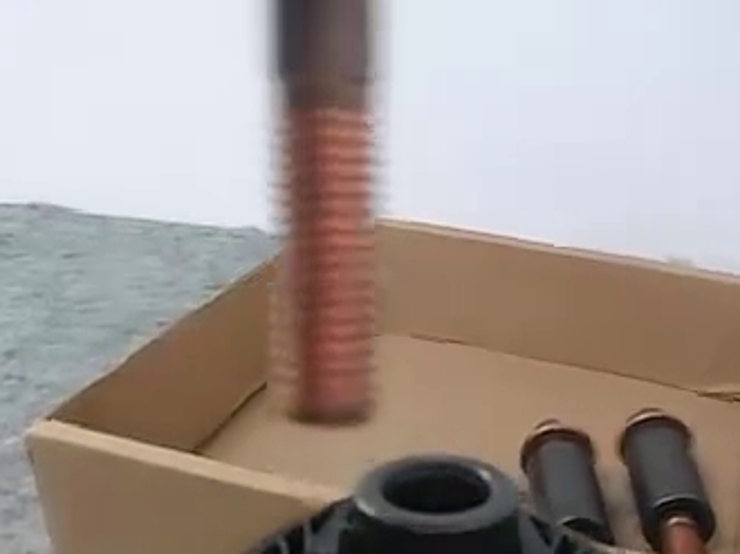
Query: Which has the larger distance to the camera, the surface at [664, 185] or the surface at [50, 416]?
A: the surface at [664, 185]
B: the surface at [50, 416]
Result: A
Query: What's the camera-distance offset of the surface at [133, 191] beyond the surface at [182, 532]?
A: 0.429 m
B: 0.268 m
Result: B
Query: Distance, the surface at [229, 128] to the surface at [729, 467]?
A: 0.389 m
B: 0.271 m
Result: B
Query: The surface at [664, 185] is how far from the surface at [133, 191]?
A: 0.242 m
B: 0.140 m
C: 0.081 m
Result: A
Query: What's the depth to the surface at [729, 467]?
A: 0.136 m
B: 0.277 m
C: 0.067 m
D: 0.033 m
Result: B
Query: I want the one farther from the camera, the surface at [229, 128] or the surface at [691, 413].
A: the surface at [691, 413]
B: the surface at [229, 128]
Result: B
